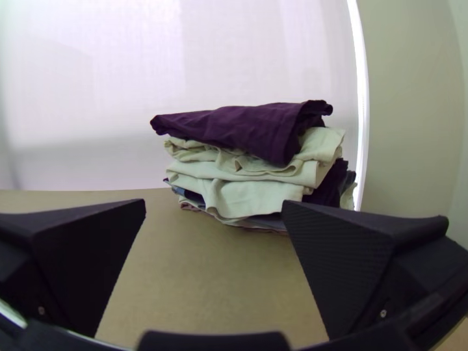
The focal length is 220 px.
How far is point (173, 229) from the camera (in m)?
0.365
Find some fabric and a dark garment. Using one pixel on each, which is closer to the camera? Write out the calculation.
Fabric: pixel (237, 200), depth ~ 31.1 cm
Dark garment: pixel (260, 129), depth ~ 27.9 cm
Comparison: 27.9 < 31.1
Answer: dark garment
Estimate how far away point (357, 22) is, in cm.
54.0
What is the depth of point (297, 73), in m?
0.611
